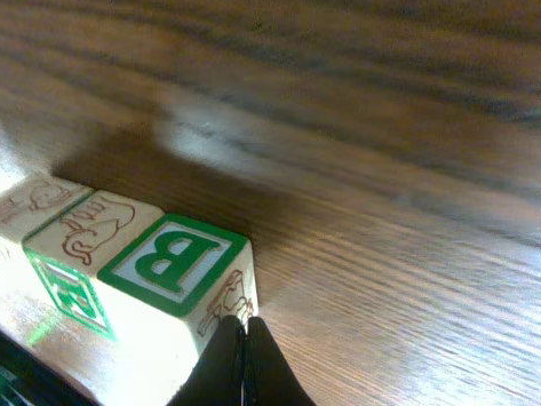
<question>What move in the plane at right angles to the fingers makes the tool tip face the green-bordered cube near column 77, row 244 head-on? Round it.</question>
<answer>Left 0.05 m, up 0.02 m</answer>
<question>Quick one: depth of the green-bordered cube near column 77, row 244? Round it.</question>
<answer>Around 0.10 m</answer>
